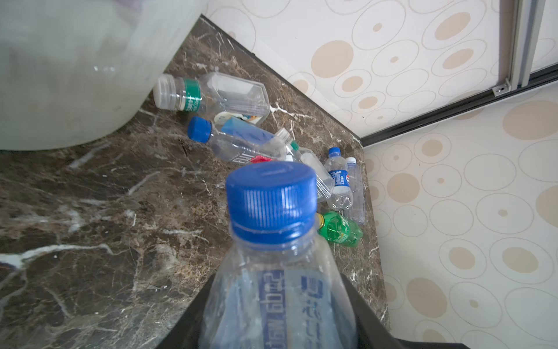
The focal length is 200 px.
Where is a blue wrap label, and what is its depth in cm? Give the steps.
Pixel: (235, 127)
Opposite edges: (224, 123), (267, 141)
Apparent size = sqrt((267 - 224)**2 + (141 - 123)**2) = 47 px
Physical size ~ 7.5 cm
Depth = focal length * physical size / apparent size = 200 * 7.5 / 47 = 31.9 cm
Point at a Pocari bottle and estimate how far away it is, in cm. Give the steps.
Pixel: (340, 201)
Opposite edges: (330, 148), (342, 209)
Apparent size = sqrt((342 - 330)**2 + (209 - 148)**2) = 62 px
Physical size ~ 15.8 cm
Depth = focal length * physical size / apparent size = 200 * 15.8 / 62 = 51.0 cm
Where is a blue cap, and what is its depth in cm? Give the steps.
Pixel: (198, 126)
Opposite edges: (188, 126), (210, 132)
Apparent size = sqrt((210 - 188)**2 + (132 - 126)**2) = 23 px
Physical size ~ 2.9 cm
Depth = focal length * physical size / apparent size = 200 * 2.9 / 23 = 25.2 cm
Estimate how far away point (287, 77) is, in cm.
53.4
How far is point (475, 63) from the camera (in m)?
0.50
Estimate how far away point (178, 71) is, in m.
0.30
